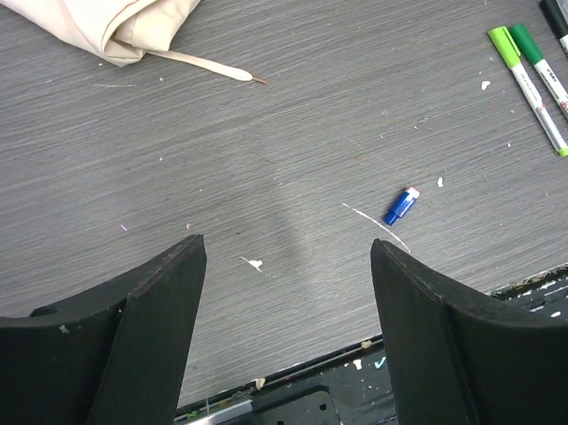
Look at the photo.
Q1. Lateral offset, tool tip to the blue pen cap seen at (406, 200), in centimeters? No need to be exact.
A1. right: 10

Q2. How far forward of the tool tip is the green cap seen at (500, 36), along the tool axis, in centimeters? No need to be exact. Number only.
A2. 26

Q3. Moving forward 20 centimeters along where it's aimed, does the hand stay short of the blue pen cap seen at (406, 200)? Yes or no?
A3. no

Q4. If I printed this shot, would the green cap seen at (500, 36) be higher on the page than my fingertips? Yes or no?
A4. yes

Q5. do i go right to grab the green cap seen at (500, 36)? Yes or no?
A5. yes

